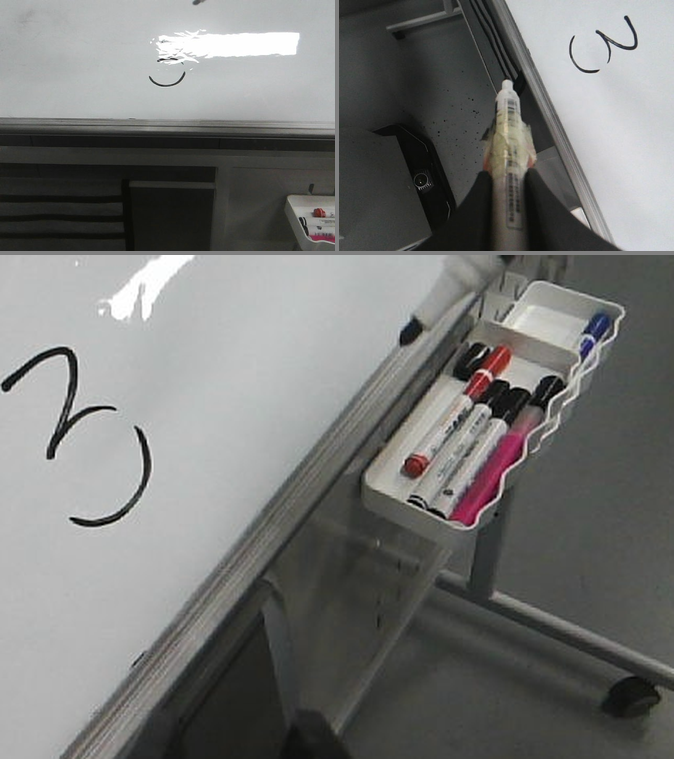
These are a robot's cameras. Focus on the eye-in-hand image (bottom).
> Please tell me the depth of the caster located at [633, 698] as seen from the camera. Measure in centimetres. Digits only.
112.2
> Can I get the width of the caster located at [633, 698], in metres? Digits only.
0.071
